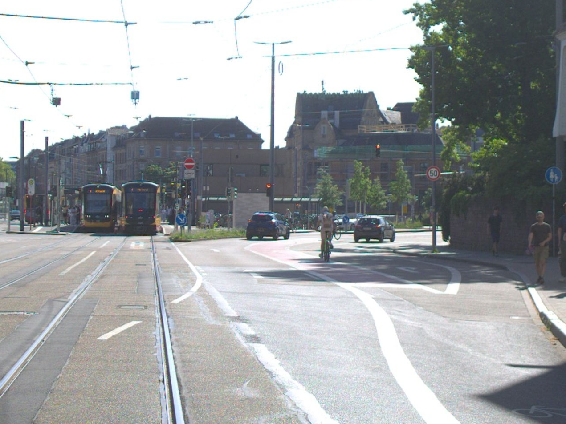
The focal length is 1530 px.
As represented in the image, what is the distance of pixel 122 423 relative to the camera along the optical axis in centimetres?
1087

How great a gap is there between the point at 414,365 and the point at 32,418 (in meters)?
6.10

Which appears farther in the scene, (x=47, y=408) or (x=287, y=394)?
(x=287, y=394)

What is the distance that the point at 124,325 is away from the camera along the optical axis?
19851mm

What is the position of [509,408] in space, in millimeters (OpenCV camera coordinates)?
(1871, 1616, 12698)

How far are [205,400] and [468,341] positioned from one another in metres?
8.42

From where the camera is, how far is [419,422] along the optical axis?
1126cm

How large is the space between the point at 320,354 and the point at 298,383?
346cm

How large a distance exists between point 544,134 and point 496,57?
5.35 metres

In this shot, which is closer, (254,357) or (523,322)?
(254,357)

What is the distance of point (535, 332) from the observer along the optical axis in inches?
872

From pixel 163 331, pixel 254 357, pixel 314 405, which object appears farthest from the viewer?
pixel 163 331

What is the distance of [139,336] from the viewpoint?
59.6 ft

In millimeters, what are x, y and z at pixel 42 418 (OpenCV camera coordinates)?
(-1752, 1501, 11084)

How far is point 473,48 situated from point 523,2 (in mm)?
4760

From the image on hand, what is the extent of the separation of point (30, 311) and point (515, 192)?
40.4 m

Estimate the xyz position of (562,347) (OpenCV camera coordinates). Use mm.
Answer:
(3558, 1724, 19607)

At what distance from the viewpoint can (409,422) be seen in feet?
36.5

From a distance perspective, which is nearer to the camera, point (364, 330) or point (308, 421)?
point (308, 421)

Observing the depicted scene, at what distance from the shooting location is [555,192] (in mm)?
55380

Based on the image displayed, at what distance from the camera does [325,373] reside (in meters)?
14.8

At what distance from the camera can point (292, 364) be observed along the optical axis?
1549 cm

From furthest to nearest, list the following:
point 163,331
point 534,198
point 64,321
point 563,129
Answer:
point 563,129 → point 534,198 → point 64,321 → point 163,331
